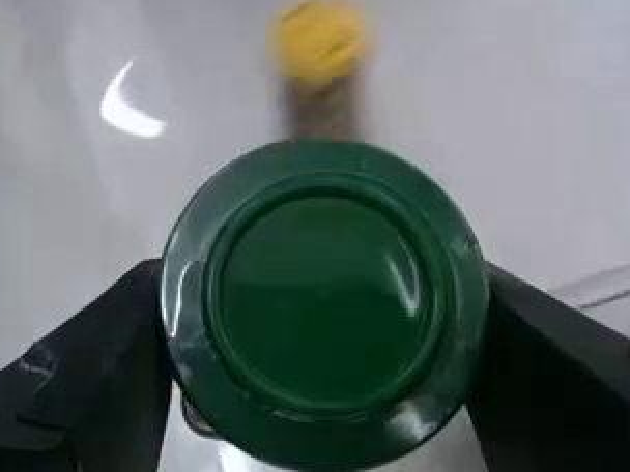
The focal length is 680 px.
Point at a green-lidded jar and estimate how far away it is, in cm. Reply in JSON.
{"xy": [322, 290], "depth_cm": 8.4}
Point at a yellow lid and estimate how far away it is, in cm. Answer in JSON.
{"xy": [318, 27], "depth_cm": 34.4}
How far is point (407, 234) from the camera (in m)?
0.09
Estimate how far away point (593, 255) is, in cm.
38.7
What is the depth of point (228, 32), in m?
0.49
